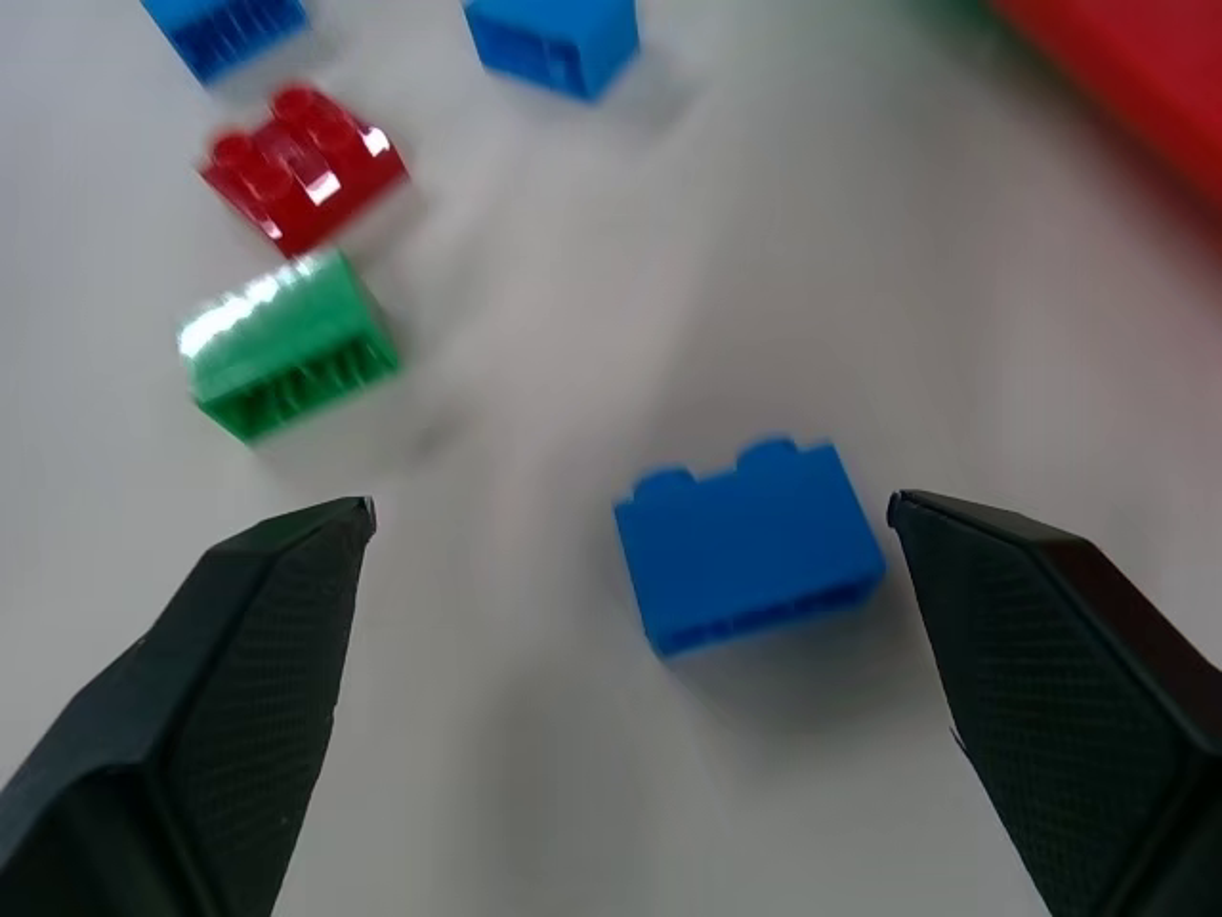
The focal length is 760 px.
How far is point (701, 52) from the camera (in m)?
0.177
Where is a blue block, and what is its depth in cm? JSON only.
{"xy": [739, 553], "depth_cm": 10.7}
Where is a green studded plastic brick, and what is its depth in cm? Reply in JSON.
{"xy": [291, 342], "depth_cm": 13.9}
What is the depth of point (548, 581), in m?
0.124
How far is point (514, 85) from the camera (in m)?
0.184
